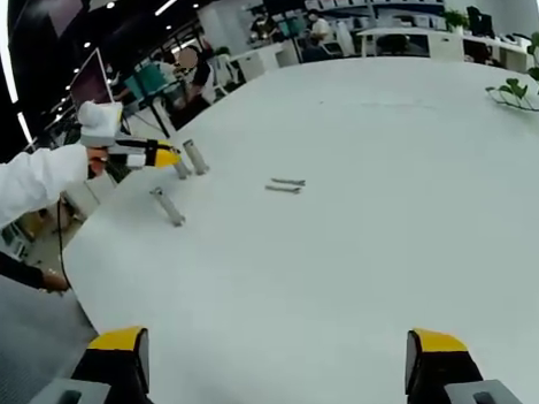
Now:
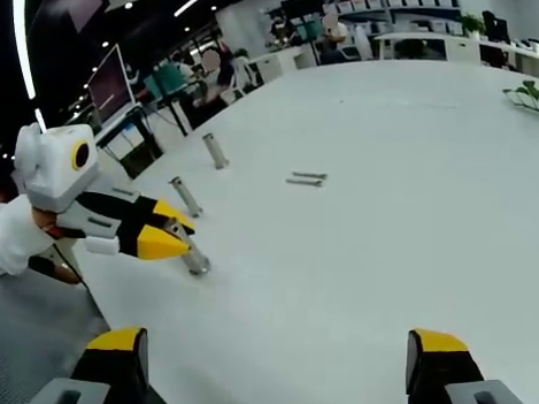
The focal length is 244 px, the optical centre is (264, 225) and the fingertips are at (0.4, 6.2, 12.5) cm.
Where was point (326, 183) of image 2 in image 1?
[305, 190]
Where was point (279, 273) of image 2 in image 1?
[262, 281]
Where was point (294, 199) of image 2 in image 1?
[274, 206]
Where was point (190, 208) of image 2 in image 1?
[172, 218]
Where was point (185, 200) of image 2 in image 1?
[166, 210]
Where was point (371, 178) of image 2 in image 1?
[351, 183]
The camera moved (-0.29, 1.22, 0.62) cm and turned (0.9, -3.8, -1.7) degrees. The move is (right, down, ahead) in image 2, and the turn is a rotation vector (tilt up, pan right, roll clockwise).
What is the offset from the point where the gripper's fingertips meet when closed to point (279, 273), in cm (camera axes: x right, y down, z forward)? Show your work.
Same point in image 1: (262, 281)
Lens distortion: small
Corrected for the turn = (262, 281) rotated by (-0.9, 3.8, 1.7) degrees = (276, 285)
Disparity in y = 285 − 273 = 12 px
Pixels from centre = 285 − 225 = 60 px
Depth = (focal length × move down − pixels from centre × move ahead) / disparity = (244 × 1.22 − 60 × 0.62) / 12 = (297.68 − 37.2) / 12 = 260.48 / 12 = 21.7 cm
Right of the camera = (x − centre x) × depth / focal length = (279 − 264) × 21.7 / 244 = 1.3 cm
Down from the camera = (y − centre y) × depth / focal length = (273 − 225) × 21.7 / 244 = 4.3 cm
From the fingertips = (right, down, depth) − fingertips = (1.3, 4.3, 21.7) − (0.4, 6.2, 12.5) = (0.9, -1.9, 9.2) cm
Is that point where the fingertips would close? no
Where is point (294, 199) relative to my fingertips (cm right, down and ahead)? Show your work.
Same point in image 1: (274, 206)
Lens distortion: small
Corrected for the turn = (274, 206) rotated by (-0.9, 3.8, 1.7) degrees = (291, 210)
Disparity in y = 210 − 199 = 11 px
Pixels from centre = 210 − 225 = -15 px
Depth = (focal length × move down − pixels from centre × move ahead) / disparity = (244 × 1.22 − (-15) × 0.62) / 11 = (297.68 − (-9.3)) / 11 = 306.98 / 11 = 27.9 cm
Right of the camera = (x − centre x) × depth / focal length = (294 − 264) × 27.9 / 244 = 3.4 cm
Down from the camera = (y − centre y) × depth / focal length = (199 − 225) × 27.9 / 244 = -3.0 cm
From the fingertips = (right, down, depth) − fingertips = (3.4, -3.0, 27.9) − (0.4, 6.2, 12.5) = (3.0, -9.2, 15.4) cm
Is that point where the fingertips would close? no
